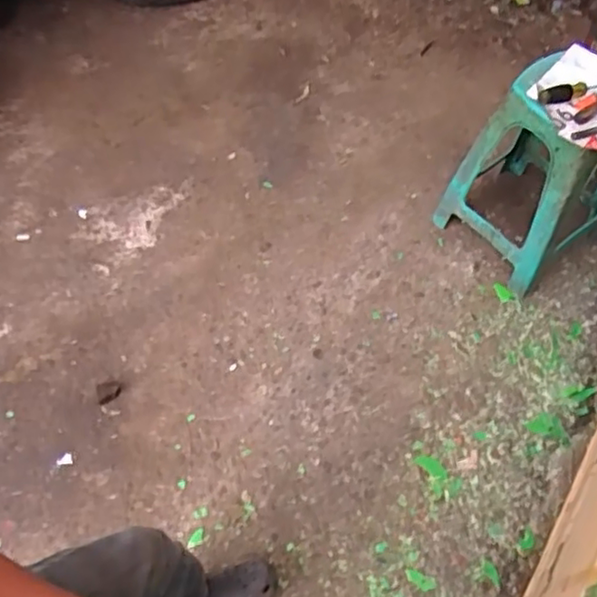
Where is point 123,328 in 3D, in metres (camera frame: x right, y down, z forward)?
(-0.418, 0.072, 1.540)

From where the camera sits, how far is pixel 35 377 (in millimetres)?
1470

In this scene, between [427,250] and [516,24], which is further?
[516,24]

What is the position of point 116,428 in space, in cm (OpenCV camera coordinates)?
(-39.8, 28.5, 140.7)

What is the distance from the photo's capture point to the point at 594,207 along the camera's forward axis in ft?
5.109

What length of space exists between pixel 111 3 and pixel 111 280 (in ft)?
3.530

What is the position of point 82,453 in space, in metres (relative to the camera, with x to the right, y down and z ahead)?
(-0.459, 0.330, 1.374)

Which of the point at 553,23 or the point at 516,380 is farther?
the point at 553,23

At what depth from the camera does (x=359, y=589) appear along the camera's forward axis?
1232 millimetres

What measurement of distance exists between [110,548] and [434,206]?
125.3 cm

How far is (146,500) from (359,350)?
571 mm

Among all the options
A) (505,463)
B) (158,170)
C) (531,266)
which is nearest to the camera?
(505,463)

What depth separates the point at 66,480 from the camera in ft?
4.431

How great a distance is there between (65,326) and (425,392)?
86.8 centimetres

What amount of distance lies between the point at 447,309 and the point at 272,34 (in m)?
1.104

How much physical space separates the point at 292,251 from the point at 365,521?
69.0cm

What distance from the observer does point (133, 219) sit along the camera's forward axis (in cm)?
167.6

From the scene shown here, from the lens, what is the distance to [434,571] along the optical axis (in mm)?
1248

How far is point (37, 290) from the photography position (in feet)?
5.117

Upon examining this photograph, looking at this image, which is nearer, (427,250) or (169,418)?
(169,418)

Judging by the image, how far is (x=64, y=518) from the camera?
1.308 m

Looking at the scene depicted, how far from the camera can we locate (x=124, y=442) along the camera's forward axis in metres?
1.390

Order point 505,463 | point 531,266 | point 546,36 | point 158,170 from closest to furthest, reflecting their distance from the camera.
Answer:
point 505,463 < point 531,266 < point 158,170 < point 546,36
